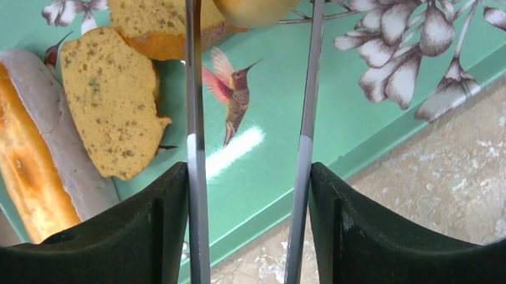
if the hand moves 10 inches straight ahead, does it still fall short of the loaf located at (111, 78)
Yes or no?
No
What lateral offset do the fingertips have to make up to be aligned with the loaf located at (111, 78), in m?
0.099 to the left
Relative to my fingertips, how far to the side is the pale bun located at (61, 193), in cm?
13.7 to the left
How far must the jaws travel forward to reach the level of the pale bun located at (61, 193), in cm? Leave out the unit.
4.7
